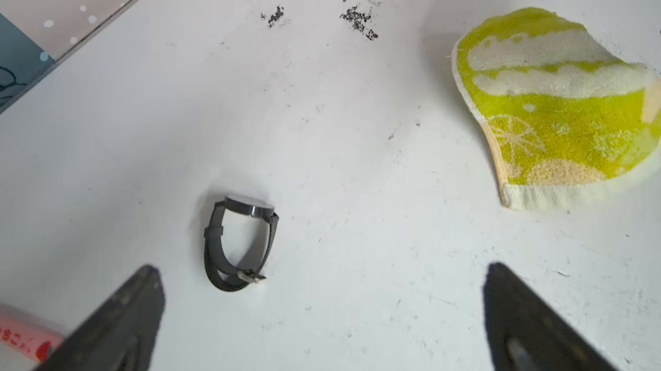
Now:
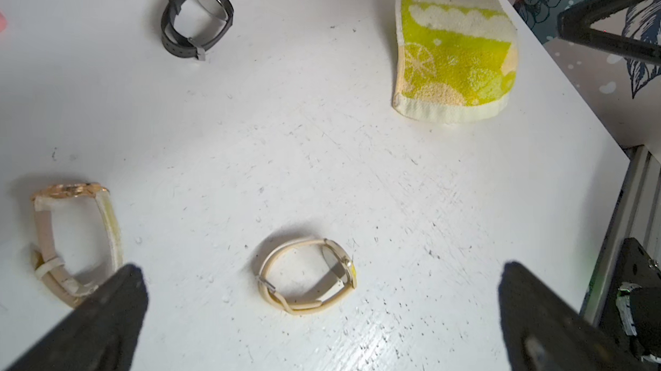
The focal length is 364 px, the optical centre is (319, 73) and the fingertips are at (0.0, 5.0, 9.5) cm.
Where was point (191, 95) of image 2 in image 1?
[267, 331]
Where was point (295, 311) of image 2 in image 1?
out of view
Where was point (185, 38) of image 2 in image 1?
[236, 269]
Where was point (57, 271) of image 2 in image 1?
out of view
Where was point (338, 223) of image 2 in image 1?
out of view
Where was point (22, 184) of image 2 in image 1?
out of view
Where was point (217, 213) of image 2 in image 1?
out of view
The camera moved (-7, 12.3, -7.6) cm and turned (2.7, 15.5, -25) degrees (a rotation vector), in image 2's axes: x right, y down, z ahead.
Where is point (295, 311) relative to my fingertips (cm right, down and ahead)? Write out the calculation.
Same point in image 1: out of view, so can't triangulate
Depth ≈ 25.5 cm
Right of the camera ≈ -1.7 cm
Down from the camera ≈ 15.6 cm
From the fingertips = (right, down, depth) − fingertips = (-1.7, 15.6, 25.5) − (0.0, 5.0, 9.5) = (-1.7, 10.6, 16.0) cm
Between the fingers? no
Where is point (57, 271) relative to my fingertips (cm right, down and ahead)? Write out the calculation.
Same point in image 1: out of view, so can't triangulate
Depth ≈ 20.9 cm
Right of the camera ≈ -15.1 cm
Down from the camera ≈ 10.7 cm
From the fingertips = (right, down, depth) − fingertips = (-15.1, 10.7, 20.9) − (0.0, 5.0, 9.5) = (-15.1, 5.7, 11.4) cm
Between the fingers? no
